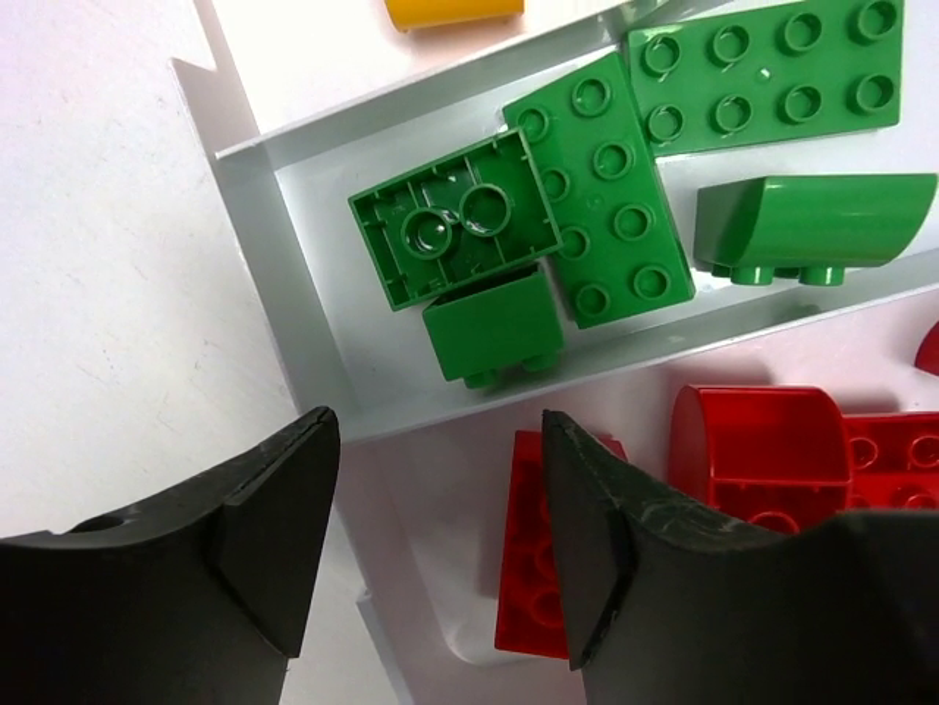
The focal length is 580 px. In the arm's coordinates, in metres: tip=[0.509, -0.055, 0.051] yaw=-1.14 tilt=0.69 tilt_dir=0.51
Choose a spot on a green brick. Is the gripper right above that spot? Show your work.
Green brick: pixel (461, 219)
Where the gripper would land: (439, 418)
Gap right in the image ~ 0.005 m
Gap up in the image ~ 0.053 m
Image right, in the arm's axes = (cos(yaw), sin(yaw)) = (cos(-1.14), sin(-1.14)) = (0.418, -0.909)
Image up, in the arm's axes = (-sin(yaw), cos(yaw)) = (0.909, 0.418)
Move = gap right * image right + gap up * image up = 0.005 * (0.418, -0.909) + 0.053 * (0.909, 0.418) = (0.050, 0.018) m
Target = tip + move = (0.509, -0.055) + (0.050, 0.018) = (0.559, -0.037) m
Length of the move = sqrt(0.050**2 + 0.018**2) = 0.053 m
Lined up (within 0.02 m)? 0.053 >= 0.02, so no
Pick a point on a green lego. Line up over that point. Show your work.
Green lego: pixel (621, 265)
Where the gripper would land: (439, 418)
Gap right in the image ~ 0.047 m
Gap up in the image ~ 0.040 m
Image right, in the arm's axes = (cos(yaw), sin(yaw)) = (cos(-1.14), sin(-1.14)) = (0.418, -0.909)
Image up, in the arm's axes = (-sin(yaw), cos(yaw)) = (0.909, 0.418)
Move = gap right * image right + gap up * image up = 0.047 * (0.418, -0.909) + 0.040 * (0.909, 0.418) = (0.056, -0.026) m
Target = tip + move = (0.509, -0.055) + (0.056, -0.026) = (0.565, -0.081) m
Length of the move = sqrt(0.056**2 + (-0.026)**2) = 0.062 m
Lined up before the move (within 0.02 m)? 0.062 >= 0.02, so no
